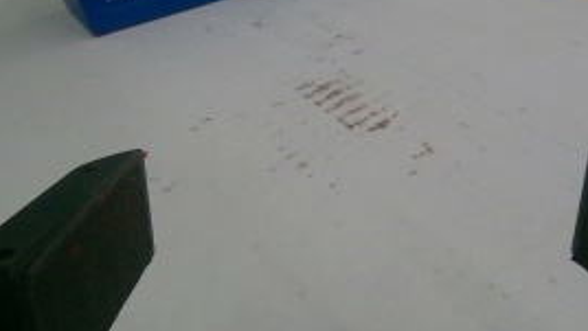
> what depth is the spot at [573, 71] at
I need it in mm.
307 millimeters
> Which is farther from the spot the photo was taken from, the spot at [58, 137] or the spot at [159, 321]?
the spot at [58, 137]
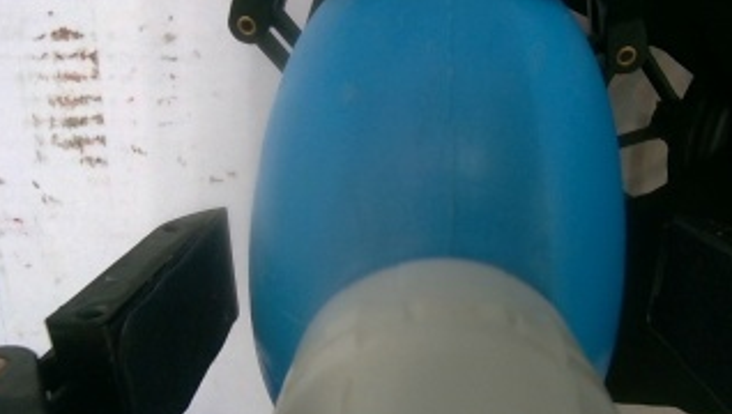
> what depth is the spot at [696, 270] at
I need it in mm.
83 millimeters
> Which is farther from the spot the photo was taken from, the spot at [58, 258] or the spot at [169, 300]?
the spot at [58, 258]
